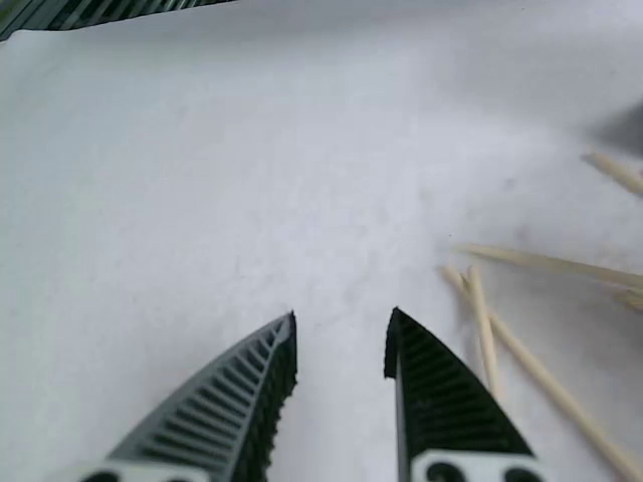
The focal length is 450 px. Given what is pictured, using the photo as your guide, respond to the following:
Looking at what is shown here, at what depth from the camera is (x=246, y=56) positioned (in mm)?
356

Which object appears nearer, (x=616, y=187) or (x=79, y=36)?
(x=616, y=187)

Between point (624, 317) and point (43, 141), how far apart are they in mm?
395

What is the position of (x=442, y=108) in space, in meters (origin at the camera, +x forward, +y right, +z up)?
(0.272, 0.072, 0.079)

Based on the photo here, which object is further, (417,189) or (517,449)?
(417,189)

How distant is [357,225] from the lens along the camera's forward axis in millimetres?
237

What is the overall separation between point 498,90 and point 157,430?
0.260 meters

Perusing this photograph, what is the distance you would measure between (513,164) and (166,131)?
232 mm

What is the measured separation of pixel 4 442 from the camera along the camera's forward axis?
0.216m

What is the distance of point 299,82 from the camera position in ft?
1.051

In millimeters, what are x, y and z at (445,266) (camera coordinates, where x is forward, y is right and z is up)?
(212, 58, -12)

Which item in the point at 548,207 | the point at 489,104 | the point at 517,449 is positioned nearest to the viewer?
the point at 517,449

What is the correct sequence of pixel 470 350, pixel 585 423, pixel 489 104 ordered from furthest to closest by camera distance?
pixel 489 104 → pixel 470 350 → pixel 585 423

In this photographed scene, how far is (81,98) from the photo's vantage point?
1.242ft

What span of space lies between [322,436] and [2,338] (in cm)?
19.1

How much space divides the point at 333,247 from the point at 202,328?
0.076 m

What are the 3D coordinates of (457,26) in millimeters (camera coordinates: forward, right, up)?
(312, 93, 147)

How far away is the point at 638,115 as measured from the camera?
23.5cm

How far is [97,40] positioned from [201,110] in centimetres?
18.5

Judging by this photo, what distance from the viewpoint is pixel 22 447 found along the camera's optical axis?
21.3 cm

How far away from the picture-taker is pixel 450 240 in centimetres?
21.9

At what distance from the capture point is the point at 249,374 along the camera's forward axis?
0.344ft

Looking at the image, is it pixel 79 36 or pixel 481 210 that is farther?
pixel 79 36
